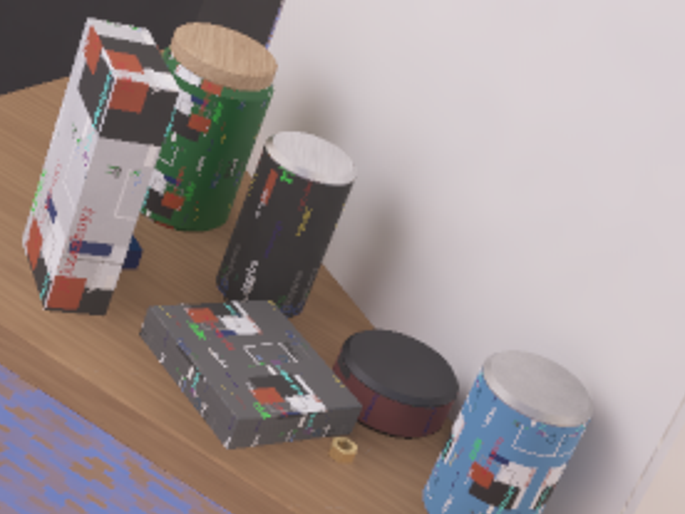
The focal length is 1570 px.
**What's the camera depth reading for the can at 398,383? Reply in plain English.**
Its depth is about 1042 mm.

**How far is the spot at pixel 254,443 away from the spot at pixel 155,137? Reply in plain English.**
Around 199 mm, point to point.

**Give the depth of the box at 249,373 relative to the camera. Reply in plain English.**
Maybe 1011 mm.

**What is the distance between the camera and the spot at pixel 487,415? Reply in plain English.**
Estimated at 936 mm.

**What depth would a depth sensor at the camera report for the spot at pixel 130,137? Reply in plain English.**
987 mm or so.

